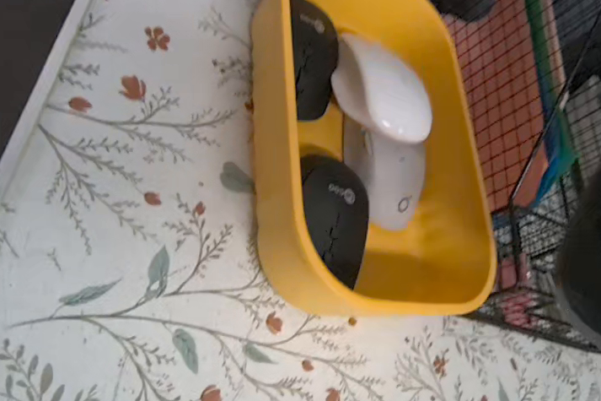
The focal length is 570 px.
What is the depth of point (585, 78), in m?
0.682
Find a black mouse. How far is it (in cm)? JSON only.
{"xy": [316, 50], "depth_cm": 39.8}
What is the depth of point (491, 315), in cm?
45.3
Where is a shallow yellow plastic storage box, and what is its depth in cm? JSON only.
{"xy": [428, 264], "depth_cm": 40.9}
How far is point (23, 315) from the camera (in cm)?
25.5
